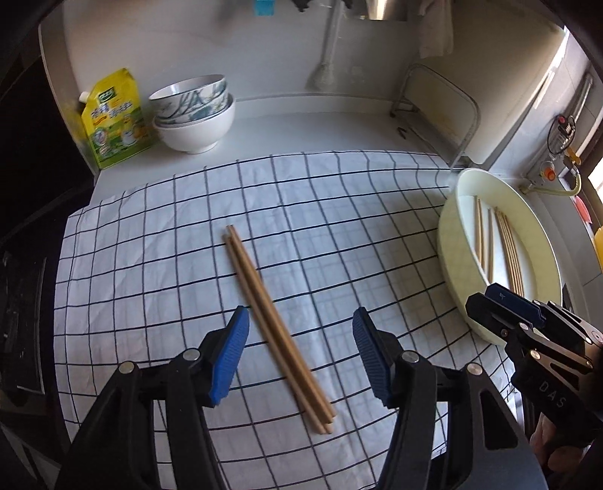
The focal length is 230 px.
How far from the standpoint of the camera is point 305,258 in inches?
10.37

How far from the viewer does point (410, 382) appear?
0.06m

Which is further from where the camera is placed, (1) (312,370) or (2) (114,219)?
(2) (114,219)

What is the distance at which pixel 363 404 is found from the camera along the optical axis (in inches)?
7.55

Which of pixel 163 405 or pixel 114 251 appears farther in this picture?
pixel 114 251

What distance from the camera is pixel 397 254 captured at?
27.9cm

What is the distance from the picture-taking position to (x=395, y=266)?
0.27 meters

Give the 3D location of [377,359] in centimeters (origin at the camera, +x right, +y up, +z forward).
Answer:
(2.9, -4.1, 7.8)

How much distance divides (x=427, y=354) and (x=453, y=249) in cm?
12.8

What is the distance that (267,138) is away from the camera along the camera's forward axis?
369mm

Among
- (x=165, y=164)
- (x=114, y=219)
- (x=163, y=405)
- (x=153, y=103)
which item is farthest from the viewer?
(x=165, y=164)

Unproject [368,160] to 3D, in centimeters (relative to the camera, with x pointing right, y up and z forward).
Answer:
(10.3, 14.2, 32.3)

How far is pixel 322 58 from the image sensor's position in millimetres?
327

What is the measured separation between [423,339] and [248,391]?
7.81 inches

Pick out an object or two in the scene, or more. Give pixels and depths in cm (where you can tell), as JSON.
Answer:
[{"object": "checked cloth", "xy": [151, 245], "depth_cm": 24.8}, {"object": "metal rack", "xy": [437, 102], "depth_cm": 33.3}, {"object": "cream round basin", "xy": [449, 226], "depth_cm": 24.4}, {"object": "yellow pouch", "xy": [113, 121]}]

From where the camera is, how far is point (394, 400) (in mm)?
61

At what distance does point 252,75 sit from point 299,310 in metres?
0.41

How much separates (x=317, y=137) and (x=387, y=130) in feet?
0.58
